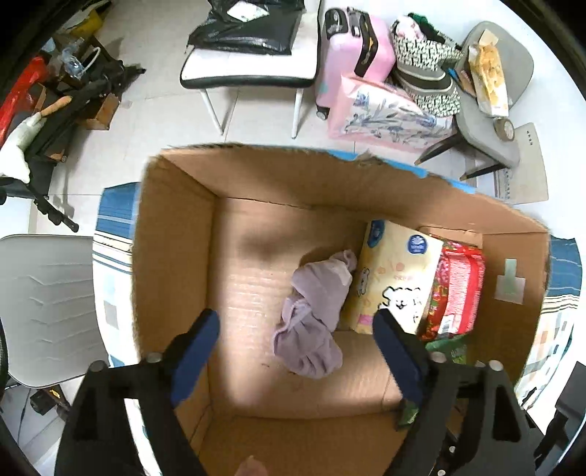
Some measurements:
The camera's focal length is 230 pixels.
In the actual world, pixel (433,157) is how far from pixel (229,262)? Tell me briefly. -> 1064 mm or so.
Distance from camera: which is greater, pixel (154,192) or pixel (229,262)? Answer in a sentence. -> My answer is pixel (229,262).
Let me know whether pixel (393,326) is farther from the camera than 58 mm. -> Yes.
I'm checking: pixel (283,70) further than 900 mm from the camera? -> No.
